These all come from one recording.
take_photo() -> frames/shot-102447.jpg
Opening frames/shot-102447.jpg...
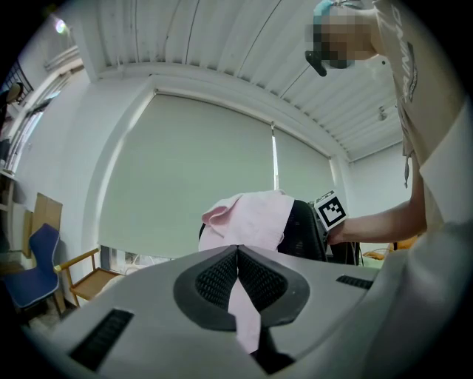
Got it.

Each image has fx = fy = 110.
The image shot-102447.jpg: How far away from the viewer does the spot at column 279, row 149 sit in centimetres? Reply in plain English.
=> That's 153.0 centimetres.
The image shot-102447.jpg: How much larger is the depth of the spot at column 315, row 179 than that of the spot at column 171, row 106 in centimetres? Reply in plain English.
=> 66.8 centimetres farther.
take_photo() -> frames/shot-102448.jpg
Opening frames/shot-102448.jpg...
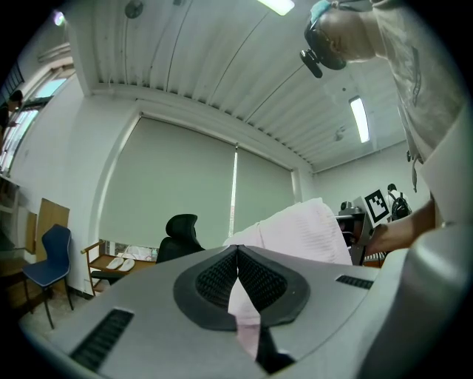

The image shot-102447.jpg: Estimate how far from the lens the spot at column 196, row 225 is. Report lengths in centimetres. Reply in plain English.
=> The spot at column 196, row 225 sits about 93.2 centimetres away.
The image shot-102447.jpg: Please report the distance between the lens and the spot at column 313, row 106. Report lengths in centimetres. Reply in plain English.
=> Approximately 143.6 centimetres.
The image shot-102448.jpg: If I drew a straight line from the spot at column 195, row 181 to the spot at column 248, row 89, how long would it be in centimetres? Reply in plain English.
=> Approximately 158.2 centimetres.
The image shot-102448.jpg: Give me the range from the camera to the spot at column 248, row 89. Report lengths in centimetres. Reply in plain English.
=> 133.3 centimetres from the camera.
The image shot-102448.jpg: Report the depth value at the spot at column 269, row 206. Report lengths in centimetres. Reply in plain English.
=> About 218.5 centimetres from the camera.
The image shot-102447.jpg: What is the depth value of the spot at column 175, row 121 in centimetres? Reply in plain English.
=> Maybe 105.2 centimetres.
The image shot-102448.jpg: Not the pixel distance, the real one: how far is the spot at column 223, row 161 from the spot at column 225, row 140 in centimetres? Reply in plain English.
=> Around 43.6 centimetres, point to point.
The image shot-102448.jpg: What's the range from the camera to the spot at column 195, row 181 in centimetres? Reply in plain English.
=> About 155.7 centimetres from the camera.
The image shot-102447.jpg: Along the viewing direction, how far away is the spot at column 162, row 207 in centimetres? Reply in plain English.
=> 85.4 centimetres.
